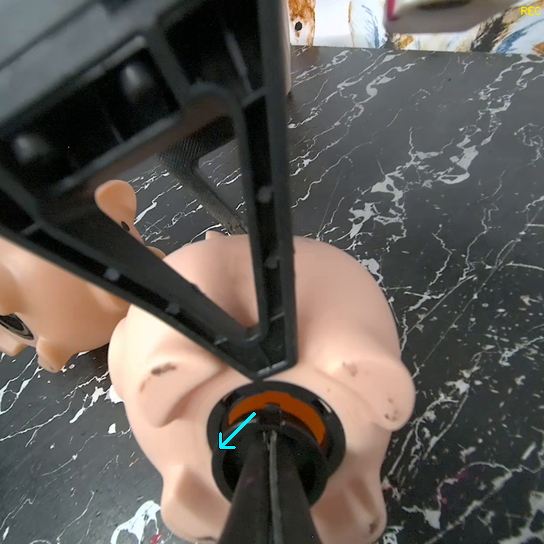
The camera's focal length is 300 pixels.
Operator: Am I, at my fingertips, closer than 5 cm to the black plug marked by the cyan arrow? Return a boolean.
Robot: true
